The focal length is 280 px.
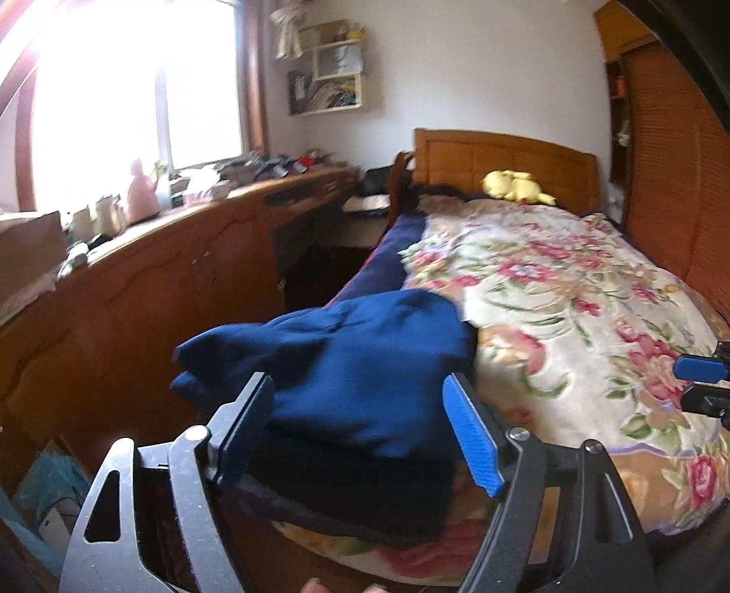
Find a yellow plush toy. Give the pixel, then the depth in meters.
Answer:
(516, 184), 1.401 meters

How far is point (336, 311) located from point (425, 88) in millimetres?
1951

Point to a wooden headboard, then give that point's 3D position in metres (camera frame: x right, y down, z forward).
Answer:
(501, 155), at (0.954, -1.010, 1.497)

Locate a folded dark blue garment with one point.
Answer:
[365, 355]

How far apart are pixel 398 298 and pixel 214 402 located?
24.8 centimetres

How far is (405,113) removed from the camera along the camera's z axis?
1.607 meters

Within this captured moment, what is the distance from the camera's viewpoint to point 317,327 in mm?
293

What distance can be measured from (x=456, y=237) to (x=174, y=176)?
4.045 feet

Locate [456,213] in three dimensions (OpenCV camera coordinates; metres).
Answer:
(0.510, -0.485, 1.336)

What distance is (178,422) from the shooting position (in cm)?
66.3

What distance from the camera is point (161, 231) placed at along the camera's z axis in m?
0.561

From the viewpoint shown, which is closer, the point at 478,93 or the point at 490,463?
the point at 490,463

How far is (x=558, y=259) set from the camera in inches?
32.46

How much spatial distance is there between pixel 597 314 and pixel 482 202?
111.3 cm

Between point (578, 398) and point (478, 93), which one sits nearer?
point (578, 398)

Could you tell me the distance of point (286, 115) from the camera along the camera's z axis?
1.562 metres

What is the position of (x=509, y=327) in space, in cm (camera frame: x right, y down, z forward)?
(30.5, 4.1, 50.8)

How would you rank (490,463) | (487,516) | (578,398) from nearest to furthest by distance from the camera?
1. (490,463)
2. (487,516)
3. (578,398)

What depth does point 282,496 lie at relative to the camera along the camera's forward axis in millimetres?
190

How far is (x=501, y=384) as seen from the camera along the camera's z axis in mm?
385
